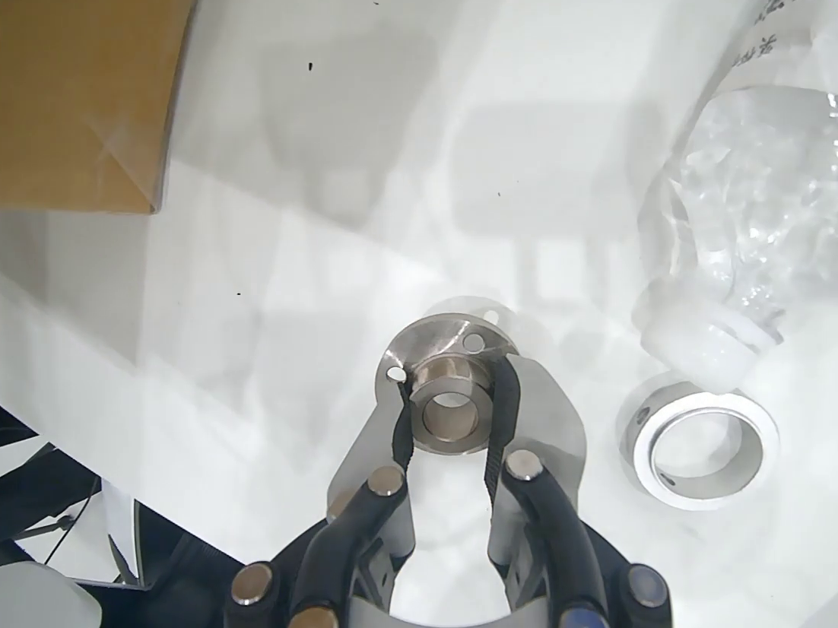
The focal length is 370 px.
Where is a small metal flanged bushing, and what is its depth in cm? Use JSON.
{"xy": [670, 405], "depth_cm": 13.0}
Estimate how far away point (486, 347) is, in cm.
12.6
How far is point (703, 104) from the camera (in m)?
0.11
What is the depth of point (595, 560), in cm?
6.9
